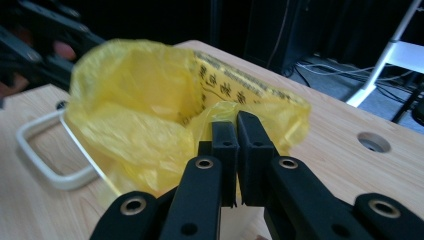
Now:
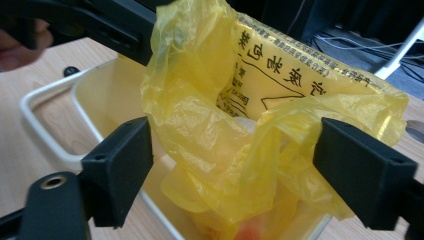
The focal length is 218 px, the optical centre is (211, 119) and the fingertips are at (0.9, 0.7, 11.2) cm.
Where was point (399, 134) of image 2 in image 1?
[304, 134]
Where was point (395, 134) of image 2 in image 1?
[301, 134]
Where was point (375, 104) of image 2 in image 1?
[288, 112]
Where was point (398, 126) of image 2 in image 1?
[305, 128]
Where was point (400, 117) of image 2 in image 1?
[306, 121]
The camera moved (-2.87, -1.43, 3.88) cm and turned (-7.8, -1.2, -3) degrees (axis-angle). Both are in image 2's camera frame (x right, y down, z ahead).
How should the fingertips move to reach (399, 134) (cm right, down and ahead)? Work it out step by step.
Match in image 1: (304, 134)
Lens distortion: small
With the camera's turn undone = (304, 134) rotated by (7.8, 1.2, 3) degrees = (309, 109)
Disparity in x = 309 - 399 = -90 px
Pixels from centre = 309 - 211 = 98 px
Depth = (focal length * move right - pixels from centre * move ahead) / disparity = (218 * (-2.87) - 98 * 3.88) / (-90) = (-625.66 - 380.24) / (-90) = -1005.9 / (-90) = 11.2 cm
Right of the camera = (x - centre x) * depth / focal length = (399 - 211) * 11.2 / 218 = 9.7 cm
Down from the camera = (y - centre y) * depth / focal length = (134 - 119) * 11.2 / 218 = 0.8 cm
From the fingertips = (right, down, depth) - fingertips = (9.7, 0.8, 11.2) - (0.9, 0.7, 11.2) = (8.8, 0.1, 0.0) cm
If I closed now, would that point be between the fingertips? no
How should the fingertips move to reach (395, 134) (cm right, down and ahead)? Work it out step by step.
Match in image 1: (301, 134)
Lens distortion: small
With the camera's turn undone = (301, 134) rotated by (7.8, 1.2, 3) degrees = (306, 109)
Disparity in x = 306 - 395 = -89 px
Pixels from centre = 306 - 211 = 95 px
Depth = (focal length * move right - pixels from centre * move ahead) / disparity = (218 * (-2.87) - 95 * 3.88) / (-89) = (-625.66 - 368.6) / (-89) = -994.26 / (-89) = 11.2 cm
Right of the camera = (x - centre x) * depth / focal length = (395 - 211) * 11.2 / 218 = 9.5 cm
Down from the camera = (y - centre y) * depth / focal length = (134 - 119) * 11.2 / 218 = 0.8 cm
From the fingertips = (right, down, depth) - fingertips = (9.5, 0.8, 11.2) - (0.9, 0.7, 11.2) = (8.6, 0.1, 0.0) cm
If I closed now, would that point be between the fingertips? no
